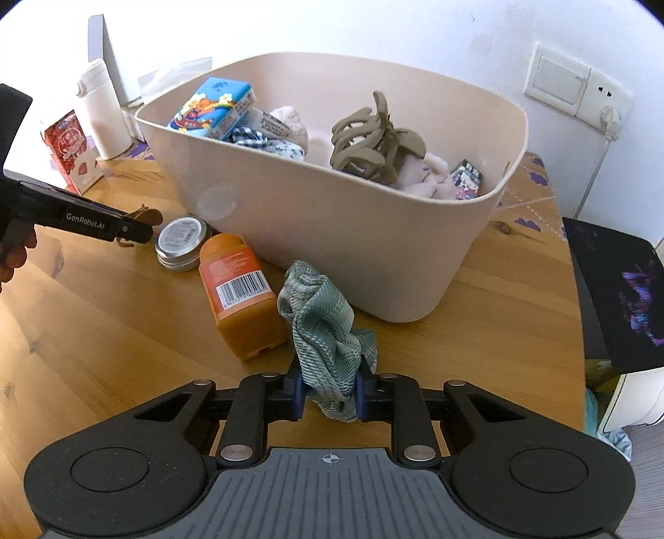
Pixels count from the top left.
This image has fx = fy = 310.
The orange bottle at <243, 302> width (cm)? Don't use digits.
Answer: three centimetres
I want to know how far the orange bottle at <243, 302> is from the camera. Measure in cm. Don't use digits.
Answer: sixteen centimetres
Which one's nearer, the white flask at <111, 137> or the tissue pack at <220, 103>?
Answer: the tissue pack
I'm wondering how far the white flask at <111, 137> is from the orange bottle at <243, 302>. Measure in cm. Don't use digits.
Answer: forty-five centimetres
